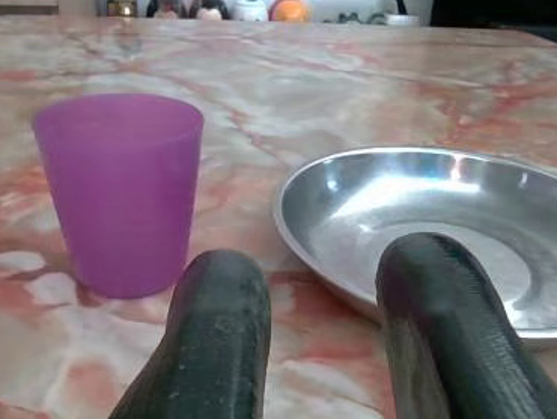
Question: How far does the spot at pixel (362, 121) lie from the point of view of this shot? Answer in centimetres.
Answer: about 56.4 cm

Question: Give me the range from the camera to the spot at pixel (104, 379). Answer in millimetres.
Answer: about 246 mm

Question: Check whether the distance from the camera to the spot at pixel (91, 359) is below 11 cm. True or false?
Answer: false

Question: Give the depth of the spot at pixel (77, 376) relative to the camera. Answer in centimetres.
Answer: about 24.7 cm

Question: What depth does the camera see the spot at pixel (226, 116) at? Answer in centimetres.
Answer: about 55.4 cm

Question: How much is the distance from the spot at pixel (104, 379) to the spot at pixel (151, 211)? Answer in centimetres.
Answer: about 7.5 cm

